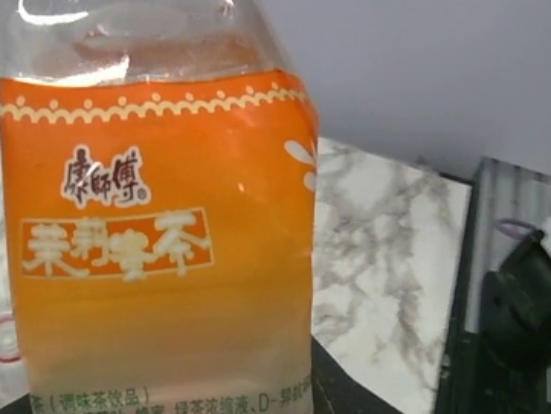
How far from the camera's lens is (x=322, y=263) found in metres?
0.650

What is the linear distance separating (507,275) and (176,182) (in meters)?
0.511

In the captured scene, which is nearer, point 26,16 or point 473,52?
point 26,16

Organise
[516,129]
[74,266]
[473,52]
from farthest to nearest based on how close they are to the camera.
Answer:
[516,129], [473,52], [74,266]

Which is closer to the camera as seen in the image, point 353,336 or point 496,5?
point 353,336

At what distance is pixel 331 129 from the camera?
856mm

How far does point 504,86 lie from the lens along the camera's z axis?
2.472 feet

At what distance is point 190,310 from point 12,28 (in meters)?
0.043

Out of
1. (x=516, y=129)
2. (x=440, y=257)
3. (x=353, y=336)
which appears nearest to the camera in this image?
(x=353, y=336)

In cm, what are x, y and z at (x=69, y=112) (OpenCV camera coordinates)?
(-2.4, -1.1, 7.0)

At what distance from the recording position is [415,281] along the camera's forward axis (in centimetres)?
65.2

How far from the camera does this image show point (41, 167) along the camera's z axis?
68 mm

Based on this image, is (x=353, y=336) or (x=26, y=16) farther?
(x=353, y=336)

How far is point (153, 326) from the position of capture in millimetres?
70

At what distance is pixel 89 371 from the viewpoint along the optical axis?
7.0cm

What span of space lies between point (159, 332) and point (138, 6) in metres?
0.043

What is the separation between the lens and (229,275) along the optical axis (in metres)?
0.071

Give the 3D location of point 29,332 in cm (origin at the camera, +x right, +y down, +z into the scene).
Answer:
(-2.9, 1.5, 6.8)

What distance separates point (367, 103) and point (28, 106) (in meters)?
0.772

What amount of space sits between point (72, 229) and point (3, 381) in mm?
334

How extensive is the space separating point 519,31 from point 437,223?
0.233 metres

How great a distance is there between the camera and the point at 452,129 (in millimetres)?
809

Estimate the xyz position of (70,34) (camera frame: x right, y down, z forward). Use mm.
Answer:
(-26, -22, 78)
